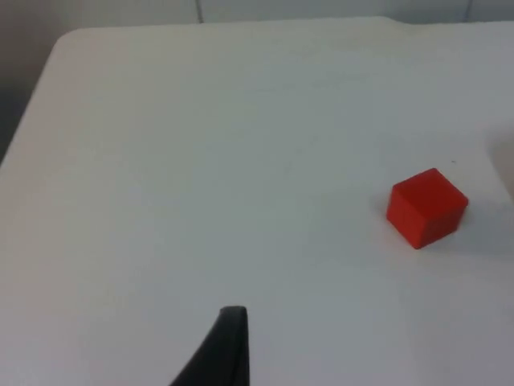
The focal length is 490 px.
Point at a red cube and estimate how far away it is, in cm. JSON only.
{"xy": [427, 207], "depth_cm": 44.4}
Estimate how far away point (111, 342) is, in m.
0.419
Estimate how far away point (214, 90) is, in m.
0.645
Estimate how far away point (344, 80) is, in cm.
64.9
